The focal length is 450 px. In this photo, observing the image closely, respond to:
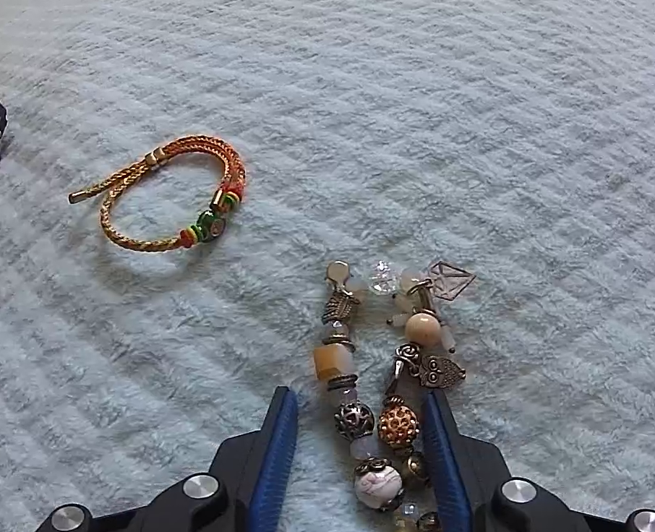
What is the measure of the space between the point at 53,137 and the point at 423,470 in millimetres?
213

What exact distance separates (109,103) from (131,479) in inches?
6.73

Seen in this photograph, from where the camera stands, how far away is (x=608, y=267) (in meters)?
0.131

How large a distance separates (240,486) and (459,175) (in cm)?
12.3

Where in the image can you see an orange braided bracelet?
(168, 202)

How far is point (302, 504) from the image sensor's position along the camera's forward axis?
0.100 meters

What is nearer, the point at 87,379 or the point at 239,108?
the point at 87,379

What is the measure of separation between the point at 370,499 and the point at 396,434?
0.018 metres

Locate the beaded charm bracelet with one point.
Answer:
(392,382)

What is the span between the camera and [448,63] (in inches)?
7.44

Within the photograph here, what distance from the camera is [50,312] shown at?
133 mm

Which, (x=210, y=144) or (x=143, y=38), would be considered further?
(x=143, y=38)

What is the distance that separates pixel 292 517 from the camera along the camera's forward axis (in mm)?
98

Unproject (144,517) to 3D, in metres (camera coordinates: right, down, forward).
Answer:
(-0.034, 0.044, 0.066)

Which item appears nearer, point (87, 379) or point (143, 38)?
point (87, 379)

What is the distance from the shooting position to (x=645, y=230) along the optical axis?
13.8cm

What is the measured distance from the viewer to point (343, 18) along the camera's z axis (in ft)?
0.704

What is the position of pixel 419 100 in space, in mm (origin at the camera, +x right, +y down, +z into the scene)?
(37, -69, 174)

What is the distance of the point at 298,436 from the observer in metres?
0.109
